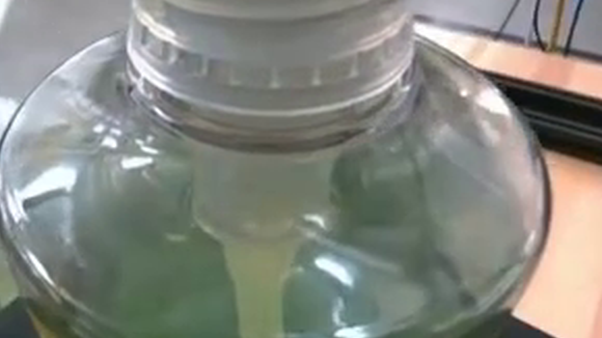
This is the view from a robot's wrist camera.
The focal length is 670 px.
From the camera's point of view, which is nearer: pixel [146, 171] or pixel [584, 326]? -> Pixel [146, 171].
What's the distance from my viewpoint to the soap bottle at [268, 247]? -> 71 mm.
From where this photo was taken, how far away is pixel [511, 90]? -> 608 mm.
Find the real distance, not the image one, between pixel [511, 90] and the soap bottle at [268, 247]. -> 572 mm.
Is pixel [590, 235] further back in the scene than pixel [596, 110]? Answer yes or no. -> No.
Distance from pixel [596, 110] to pixel [584, 326]? -> 237 mm.
Estimate how far from the lens pixel [270, 146] is. -> 71 mm.
